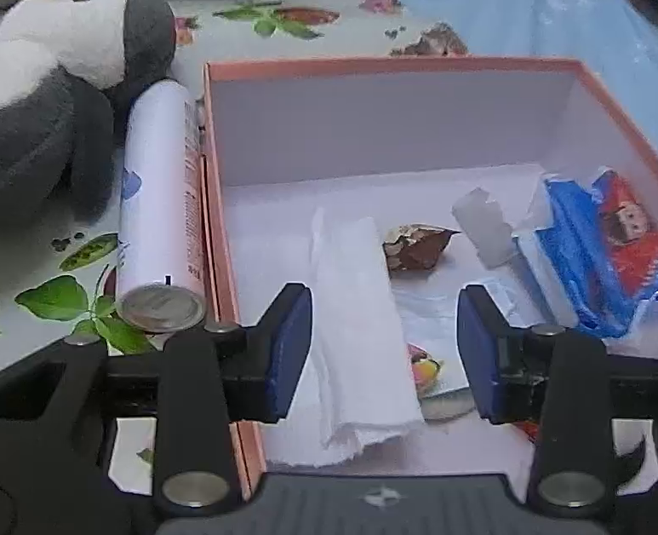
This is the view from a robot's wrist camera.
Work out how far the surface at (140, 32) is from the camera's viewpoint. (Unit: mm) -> I'd say 454 mm.
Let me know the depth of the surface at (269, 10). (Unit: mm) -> Estimated at 627 mm.
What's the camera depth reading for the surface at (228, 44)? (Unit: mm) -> I'd say 576 mm.
